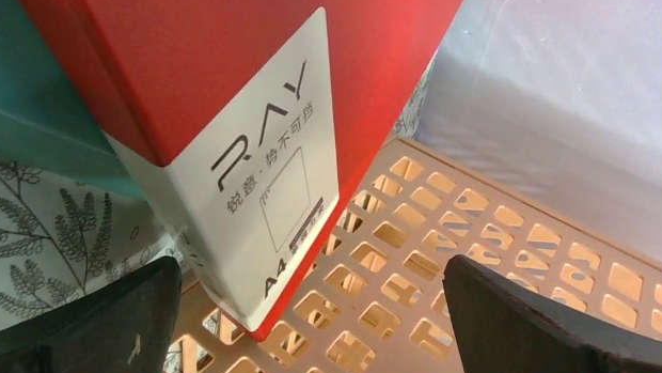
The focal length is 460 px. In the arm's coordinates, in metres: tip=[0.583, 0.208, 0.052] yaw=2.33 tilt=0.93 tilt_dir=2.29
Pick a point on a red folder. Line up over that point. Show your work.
Red folder: pixel (209, 40)
Where the gripper would land: (298, 253)
Error right in the image ≈ -0.014 m
Error up in the image ≈ 0.084 m
Image right, in the arm's axes = (cos(yaw), sin(yaw)) = (cos(2.33), sin(2.33)) = (-0.688, 0.725)
Image up, in the arm's axes = (-sin(yaw), cos(yaw)) = (-0.725, -0.688)
Move = error right × image right + error up × image up = -0.014 × (-0.688, 0.725) + 0.084 × (-0.725, -0.688) = (-0.051, -0.068) m
Goal = tip + move = (0.583, 0.208) + (-0.051, -0.068) = (0.532, 0.140) m
Length of the move = √((-0.051)² + (-0.068)²) = 0.085 m
Lined up before moving (within 0.02 m)? 0.085 ≥ 0.02, so no
